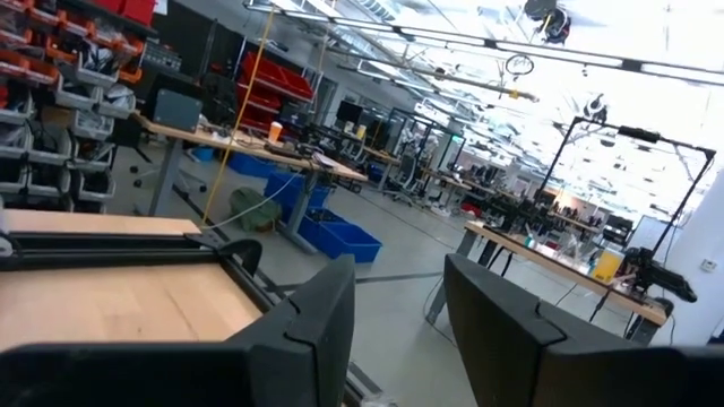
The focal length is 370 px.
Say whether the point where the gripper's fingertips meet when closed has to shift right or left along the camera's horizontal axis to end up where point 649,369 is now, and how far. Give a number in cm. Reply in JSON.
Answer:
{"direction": "right", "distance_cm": 2.0}

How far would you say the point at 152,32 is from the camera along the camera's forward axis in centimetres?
177.0

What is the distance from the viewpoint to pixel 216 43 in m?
4.38

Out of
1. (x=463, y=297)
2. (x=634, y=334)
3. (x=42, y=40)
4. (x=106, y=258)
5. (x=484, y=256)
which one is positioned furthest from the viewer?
(x=484, y=256)

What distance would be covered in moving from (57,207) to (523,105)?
5.13 metres

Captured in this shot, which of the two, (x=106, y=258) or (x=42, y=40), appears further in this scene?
(x=42, y=40)

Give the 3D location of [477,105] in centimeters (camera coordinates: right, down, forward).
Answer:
(168.2, -145.6, 535.1)

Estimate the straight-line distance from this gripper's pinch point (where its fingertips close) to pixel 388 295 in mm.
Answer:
2852

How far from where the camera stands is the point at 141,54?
5.941 ft

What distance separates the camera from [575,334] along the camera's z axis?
2.37 inches

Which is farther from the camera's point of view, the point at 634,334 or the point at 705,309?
the point at 705,309

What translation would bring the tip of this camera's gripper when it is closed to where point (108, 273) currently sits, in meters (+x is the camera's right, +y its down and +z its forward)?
(-0.376, 0.079, 0.406)

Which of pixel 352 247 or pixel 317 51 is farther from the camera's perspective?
pixel 317 51

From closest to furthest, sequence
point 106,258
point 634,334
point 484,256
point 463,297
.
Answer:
1. point 463,297
2. point 106,258
3. point 634,334
4. point 484,256

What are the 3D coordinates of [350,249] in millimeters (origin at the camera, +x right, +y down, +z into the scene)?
(-113, 376, 3072)

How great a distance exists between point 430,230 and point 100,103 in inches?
167.24

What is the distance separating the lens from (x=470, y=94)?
535.7 cm

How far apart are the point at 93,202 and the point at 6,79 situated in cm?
62.7

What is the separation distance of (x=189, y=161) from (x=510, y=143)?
4186 mm

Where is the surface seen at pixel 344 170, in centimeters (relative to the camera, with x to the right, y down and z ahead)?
(-15.8, -28.5, 302.5)

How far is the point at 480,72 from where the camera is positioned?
5233mm

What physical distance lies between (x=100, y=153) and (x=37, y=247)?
1.60 metres

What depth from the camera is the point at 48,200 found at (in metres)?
1.70

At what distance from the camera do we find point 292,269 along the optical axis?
2606mm

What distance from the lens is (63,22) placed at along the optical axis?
1.53 meters

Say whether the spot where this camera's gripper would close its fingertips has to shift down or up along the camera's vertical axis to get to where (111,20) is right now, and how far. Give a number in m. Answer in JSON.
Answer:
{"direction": "up", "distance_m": 0.856}

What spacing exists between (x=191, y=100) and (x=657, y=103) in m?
4.64
